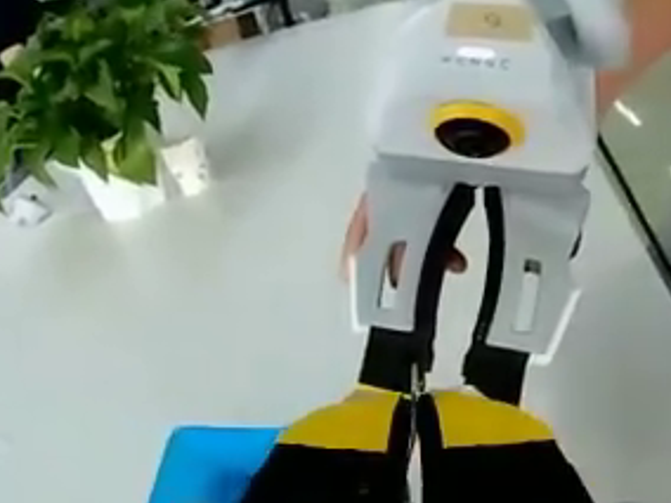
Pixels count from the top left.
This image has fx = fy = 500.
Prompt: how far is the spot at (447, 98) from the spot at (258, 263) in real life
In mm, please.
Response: 408

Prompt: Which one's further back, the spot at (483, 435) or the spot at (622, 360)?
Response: spot at (622, 360)

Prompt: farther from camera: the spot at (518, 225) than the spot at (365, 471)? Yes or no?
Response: yes

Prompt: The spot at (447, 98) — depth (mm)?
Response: 126

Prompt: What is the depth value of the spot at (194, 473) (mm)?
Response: 291

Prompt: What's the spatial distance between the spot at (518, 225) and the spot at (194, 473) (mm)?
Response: 251

